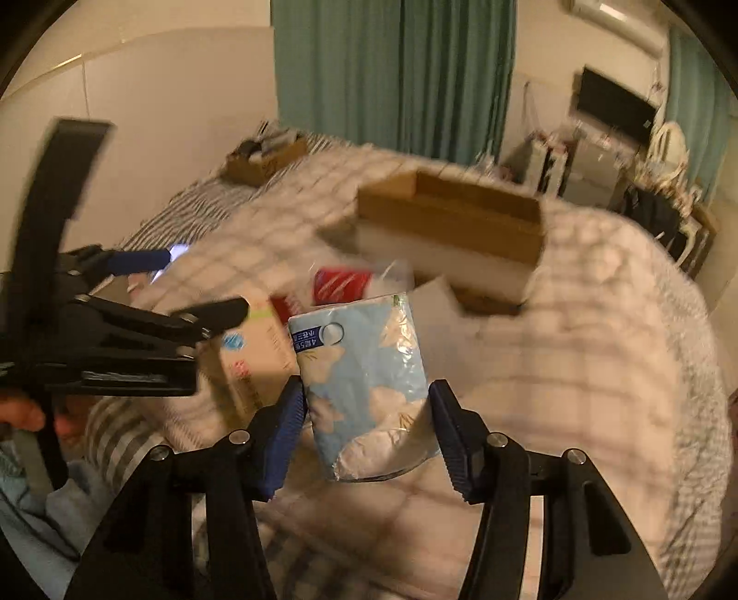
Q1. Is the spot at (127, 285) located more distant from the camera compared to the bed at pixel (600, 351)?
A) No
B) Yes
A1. B

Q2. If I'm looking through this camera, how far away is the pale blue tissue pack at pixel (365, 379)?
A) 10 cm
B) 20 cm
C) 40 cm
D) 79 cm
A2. A

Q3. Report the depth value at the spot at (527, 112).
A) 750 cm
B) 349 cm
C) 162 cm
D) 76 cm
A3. C

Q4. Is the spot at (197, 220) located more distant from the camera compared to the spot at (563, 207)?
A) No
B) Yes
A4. B

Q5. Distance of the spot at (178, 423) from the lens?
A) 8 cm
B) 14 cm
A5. B

